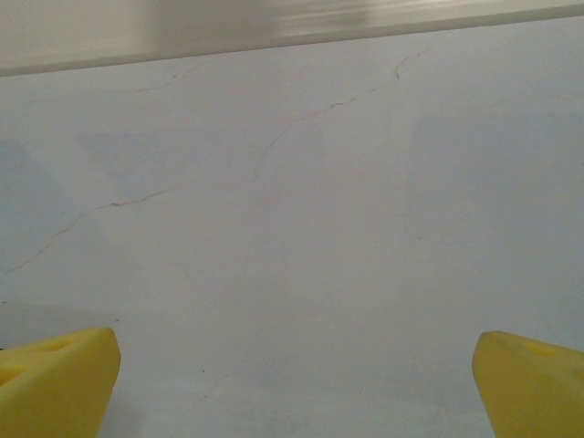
Operator: How far is the spot at pixel (59, 381) from me, looking through this camera (centimeters)? Return JSON.
Robot: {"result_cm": 7.2}
Operator: How far back from the lens is the spot at pixel (297, 271) (centimeters)? Return JSON.
Robot: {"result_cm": 20.0}
Operator: Can you see whether the spot at pixel (318, 132) or the spot at pixel (319, 30) is farther from the camera? Return JSON.
Robot: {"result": "spot at pixel (319, 30)"}
